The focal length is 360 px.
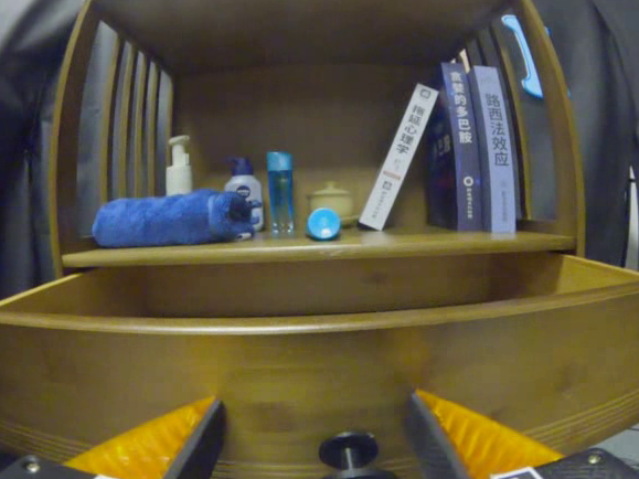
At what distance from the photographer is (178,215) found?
0.353 meters

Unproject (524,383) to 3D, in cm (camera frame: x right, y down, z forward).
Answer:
(10.4, 8.0, 14.6)

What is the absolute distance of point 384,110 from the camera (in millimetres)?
648

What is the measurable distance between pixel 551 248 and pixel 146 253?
395mm

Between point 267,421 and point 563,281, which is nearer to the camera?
point 267,421

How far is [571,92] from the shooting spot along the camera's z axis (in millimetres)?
712

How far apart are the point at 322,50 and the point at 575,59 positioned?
77.4 cm

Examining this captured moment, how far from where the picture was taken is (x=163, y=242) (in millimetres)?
358

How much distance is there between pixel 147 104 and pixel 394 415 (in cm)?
59.6

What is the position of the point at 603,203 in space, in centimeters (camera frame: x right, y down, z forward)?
(76.8, -13.0, 75.5)

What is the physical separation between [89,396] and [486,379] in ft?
0.642

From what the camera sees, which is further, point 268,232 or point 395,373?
point 268,232

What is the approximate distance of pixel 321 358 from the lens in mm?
141

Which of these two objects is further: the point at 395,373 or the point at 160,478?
the point at 395,373

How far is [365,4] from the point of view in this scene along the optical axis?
409mm

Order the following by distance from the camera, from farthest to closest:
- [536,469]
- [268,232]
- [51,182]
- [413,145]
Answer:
[268,232] > [413,145] > [51,182] > [536,469]

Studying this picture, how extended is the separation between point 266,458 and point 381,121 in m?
0.648

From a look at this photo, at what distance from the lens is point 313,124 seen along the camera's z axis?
0.644m

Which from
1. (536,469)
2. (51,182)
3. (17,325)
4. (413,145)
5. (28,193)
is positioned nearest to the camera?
(536,469)

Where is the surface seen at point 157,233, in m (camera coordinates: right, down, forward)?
(-0.170, -0.010, 0.353)

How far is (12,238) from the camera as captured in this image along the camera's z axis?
0.559 metres

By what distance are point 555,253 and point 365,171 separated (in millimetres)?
401

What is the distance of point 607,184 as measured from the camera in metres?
0.749
